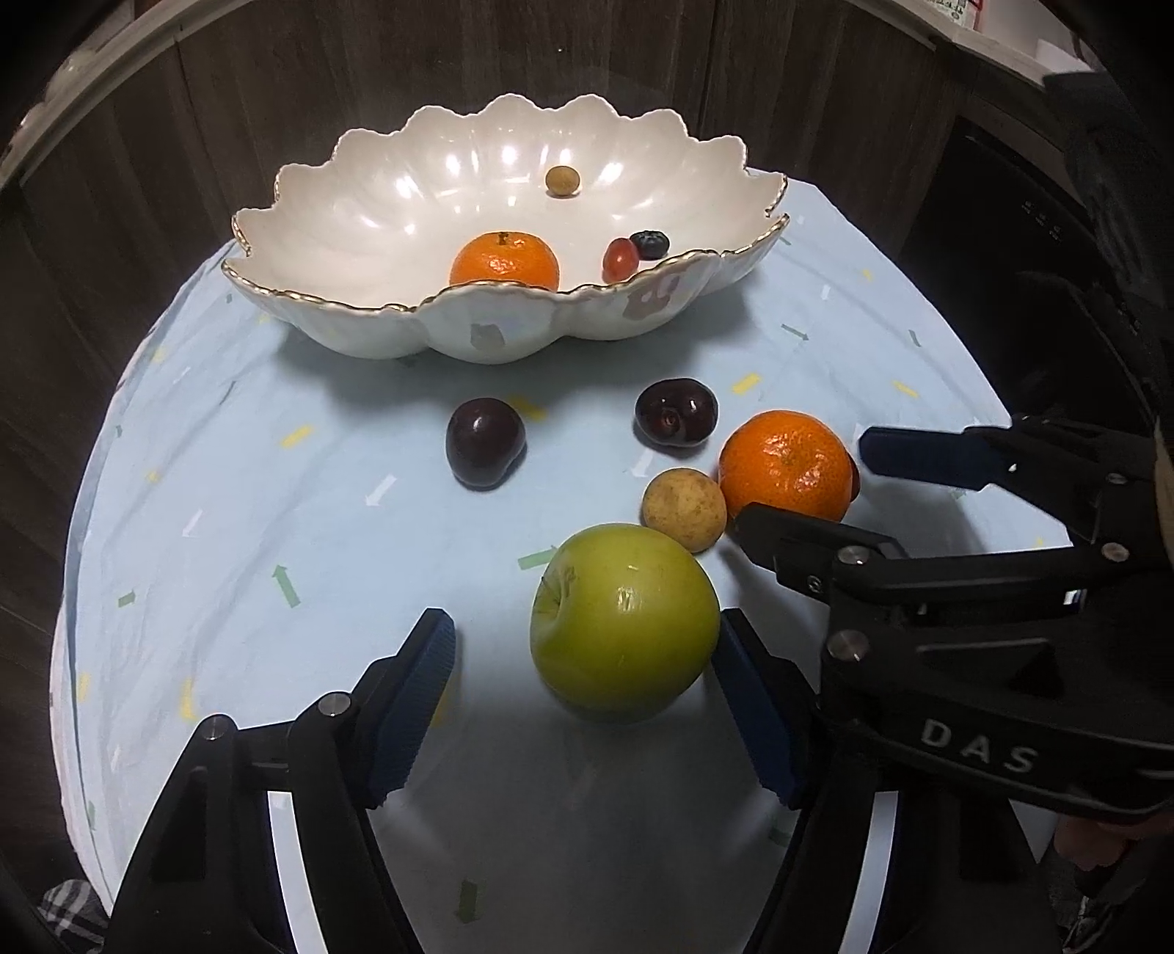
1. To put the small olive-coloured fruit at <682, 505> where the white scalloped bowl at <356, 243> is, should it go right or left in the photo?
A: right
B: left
B
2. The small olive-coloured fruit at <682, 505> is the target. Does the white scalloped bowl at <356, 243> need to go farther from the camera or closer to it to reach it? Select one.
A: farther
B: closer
B
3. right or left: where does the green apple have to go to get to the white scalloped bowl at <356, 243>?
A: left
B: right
A
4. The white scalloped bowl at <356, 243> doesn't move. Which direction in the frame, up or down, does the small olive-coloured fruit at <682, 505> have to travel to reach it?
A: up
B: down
A
